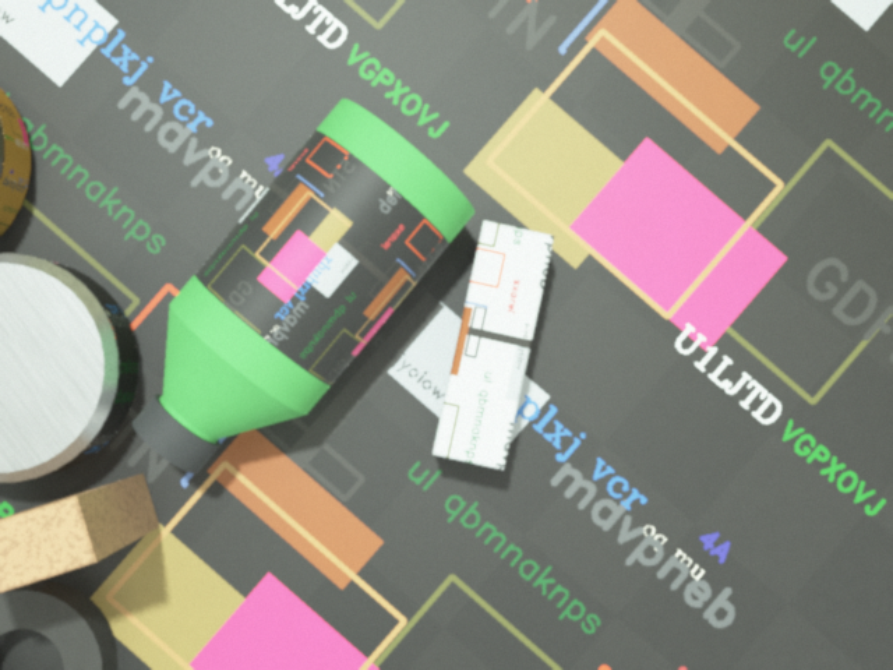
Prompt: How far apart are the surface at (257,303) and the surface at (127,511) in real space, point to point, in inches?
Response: 3.8

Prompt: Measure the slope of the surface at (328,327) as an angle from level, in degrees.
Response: 40

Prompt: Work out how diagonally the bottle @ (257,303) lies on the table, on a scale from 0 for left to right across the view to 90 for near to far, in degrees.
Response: 50

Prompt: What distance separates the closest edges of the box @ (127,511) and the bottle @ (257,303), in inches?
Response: 0.8

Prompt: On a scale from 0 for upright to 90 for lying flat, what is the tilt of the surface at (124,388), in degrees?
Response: 0

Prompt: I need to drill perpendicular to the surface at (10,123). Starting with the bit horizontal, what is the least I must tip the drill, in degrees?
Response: 0

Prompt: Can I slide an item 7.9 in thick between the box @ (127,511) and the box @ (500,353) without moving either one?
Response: No

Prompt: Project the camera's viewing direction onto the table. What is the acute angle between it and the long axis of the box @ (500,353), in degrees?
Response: 13

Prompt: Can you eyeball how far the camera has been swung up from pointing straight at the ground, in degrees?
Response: 2

